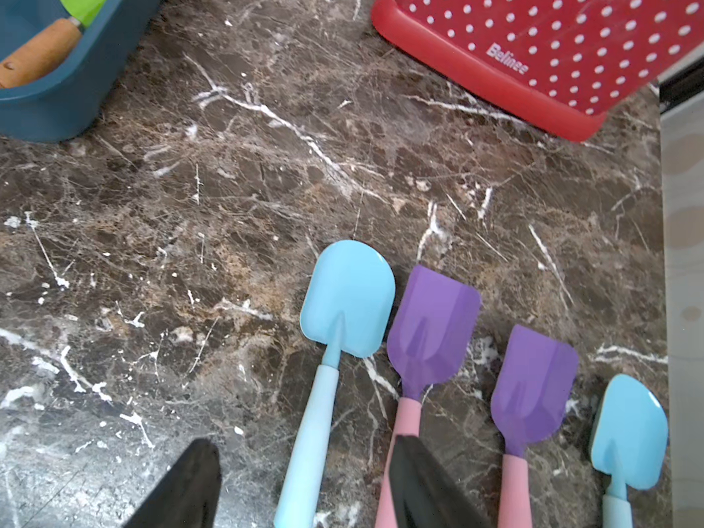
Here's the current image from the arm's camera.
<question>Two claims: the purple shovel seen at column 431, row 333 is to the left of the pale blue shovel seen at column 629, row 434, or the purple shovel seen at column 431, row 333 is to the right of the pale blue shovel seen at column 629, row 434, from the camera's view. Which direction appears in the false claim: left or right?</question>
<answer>Right</answer>
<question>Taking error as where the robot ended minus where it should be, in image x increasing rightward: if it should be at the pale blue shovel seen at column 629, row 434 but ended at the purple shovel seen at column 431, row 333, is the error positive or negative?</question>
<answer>Negative</answer>
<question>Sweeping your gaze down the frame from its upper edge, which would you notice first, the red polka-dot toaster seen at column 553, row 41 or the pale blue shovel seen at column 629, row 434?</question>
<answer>The red polka-dot toaster</answer>
